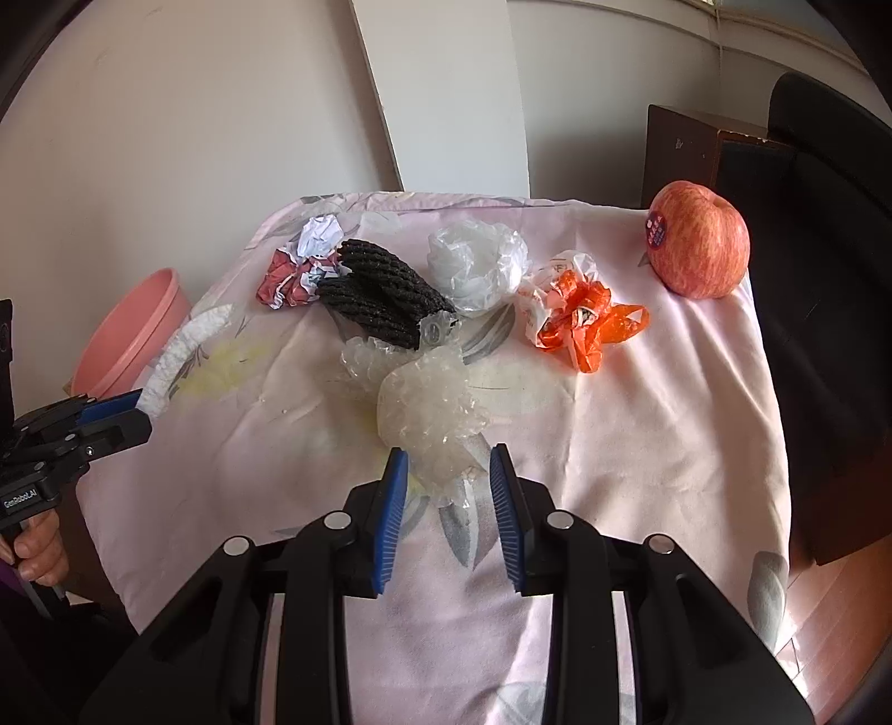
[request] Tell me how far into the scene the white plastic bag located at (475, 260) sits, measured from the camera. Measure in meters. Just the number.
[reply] 0.181
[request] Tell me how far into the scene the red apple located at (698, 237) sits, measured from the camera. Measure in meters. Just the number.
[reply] 0.154
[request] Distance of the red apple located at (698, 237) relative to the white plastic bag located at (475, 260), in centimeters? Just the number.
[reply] 13.9
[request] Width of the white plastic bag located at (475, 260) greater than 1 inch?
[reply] yep
